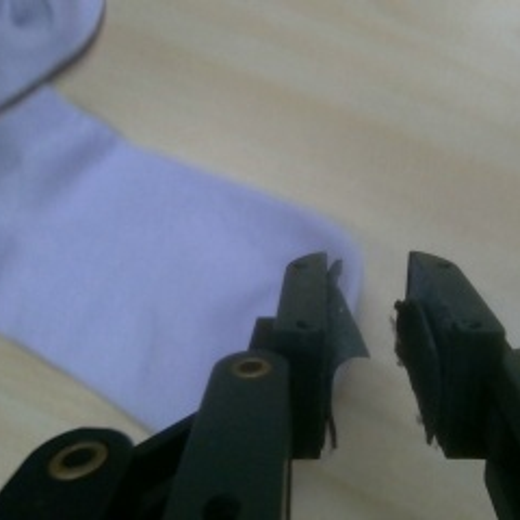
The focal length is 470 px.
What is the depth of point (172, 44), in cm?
19.3
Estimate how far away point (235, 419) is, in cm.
6.0
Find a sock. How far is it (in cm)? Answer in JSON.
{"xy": [66, 241], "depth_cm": 16.7}
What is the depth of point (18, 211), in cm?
17.3
